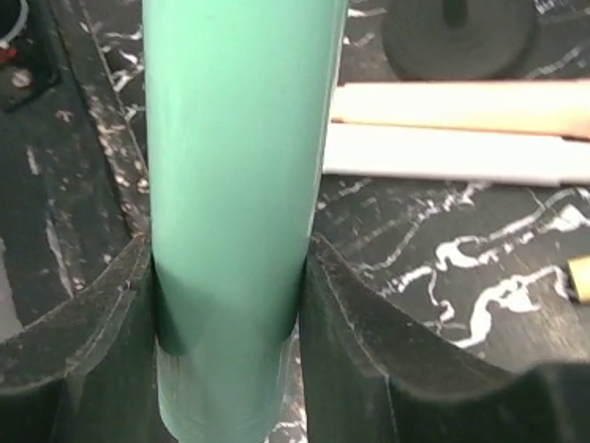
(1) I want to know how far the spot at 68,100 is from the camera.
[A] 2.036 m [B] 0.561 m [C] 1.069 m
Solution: B
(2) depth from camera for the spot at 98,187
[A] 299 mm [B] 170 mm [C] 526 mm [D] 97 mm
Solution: C
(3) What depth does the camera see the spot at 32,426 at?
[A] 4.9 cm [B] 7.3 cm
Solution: A
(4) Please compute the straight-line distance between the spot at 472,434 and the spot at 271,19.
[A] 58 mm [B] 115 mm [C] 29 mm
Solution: A
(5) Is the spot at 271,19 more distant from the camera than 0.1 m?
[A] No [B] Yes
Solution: A
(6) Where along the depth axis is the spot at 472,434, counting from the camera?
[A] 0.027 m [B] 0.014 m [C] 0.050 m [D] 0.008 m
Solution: C
